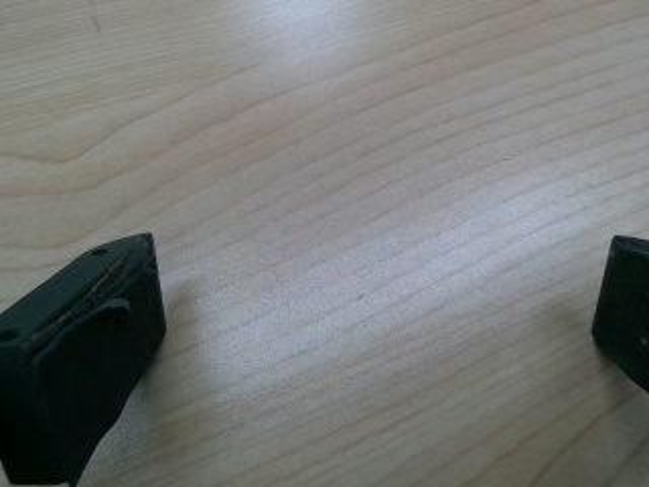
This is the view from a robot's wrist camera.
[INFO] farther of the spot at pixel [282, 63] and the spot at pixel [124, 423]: the spot at pixel [282, 63]
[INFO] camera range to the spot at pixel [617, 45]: 12.9 cm
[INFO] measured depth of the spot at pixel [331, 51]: 13.0 cm
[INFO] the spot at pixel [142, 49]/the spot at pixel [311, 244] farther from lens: the spot at pixel [142, 49]
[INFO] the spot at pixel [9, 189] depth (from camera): 11.3 cm
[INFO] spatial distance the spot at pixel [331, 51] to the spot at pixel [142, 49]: 5.7 cm
